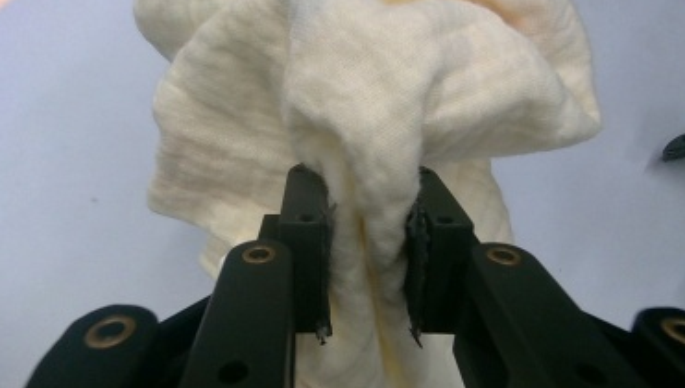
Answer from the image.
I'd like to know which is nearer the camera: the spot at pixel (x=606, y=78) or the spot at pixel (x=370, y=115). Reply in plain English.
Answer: The spot at pixel (x=370, y=115) is closer.
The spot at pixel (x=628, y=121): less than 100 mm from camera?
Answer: No.
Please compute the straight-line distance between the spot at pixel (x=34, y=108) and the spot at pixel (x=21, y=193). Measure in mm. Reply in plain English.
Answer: About 50 mm, straight-line.
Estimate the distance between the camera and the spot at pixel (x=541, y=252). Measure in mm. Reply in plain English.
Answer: Somewhere near 226 mm.
